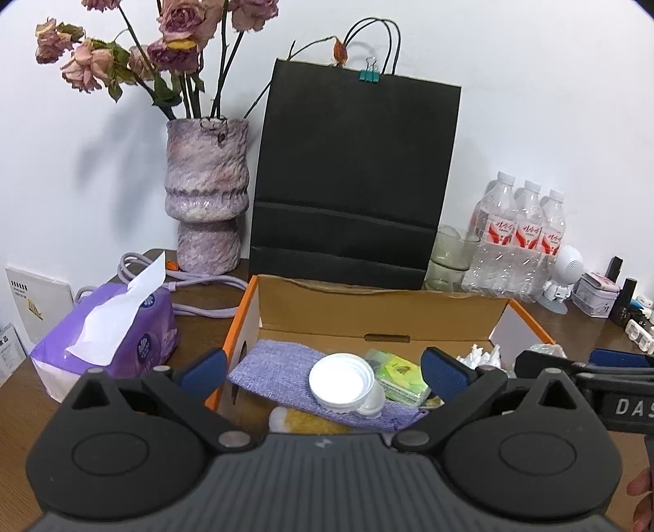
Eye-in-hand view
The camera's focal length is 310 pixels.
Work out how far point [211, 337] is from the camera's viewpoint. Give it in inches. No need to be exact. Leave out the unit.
13
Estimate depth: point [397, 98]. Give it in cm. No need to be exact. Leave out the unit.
35
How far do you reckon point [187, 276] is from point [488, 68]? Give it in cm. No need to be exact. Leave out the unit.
62
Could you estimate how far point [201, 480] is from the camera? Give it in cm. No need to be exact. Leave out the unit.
4
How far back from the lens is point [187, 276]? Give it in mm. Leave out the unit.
444
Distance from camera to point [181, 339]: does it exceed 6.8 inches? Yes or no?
yes
